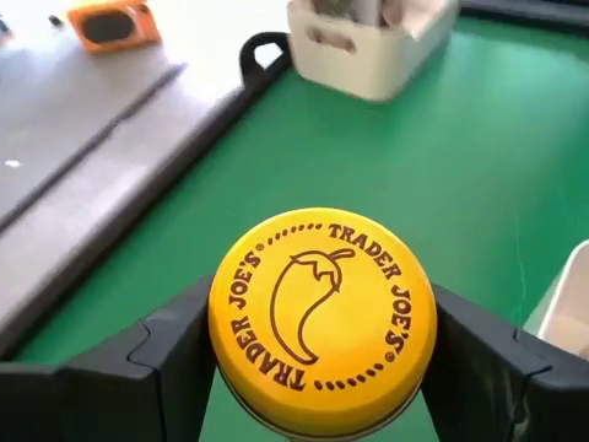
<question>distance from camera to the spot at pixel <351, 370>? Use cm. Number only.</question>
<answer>7</answer>
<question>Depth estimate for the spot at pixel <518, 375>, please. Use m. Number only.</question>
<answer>0.06</answer>
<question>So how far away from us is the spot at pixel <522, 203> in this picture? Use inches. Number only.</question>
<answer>13</answer>
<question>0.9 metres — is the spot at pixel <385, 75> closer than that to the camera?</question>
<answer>yes</answer>
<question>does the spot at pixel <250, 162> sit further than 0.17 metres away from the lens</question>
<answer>yes</answer>
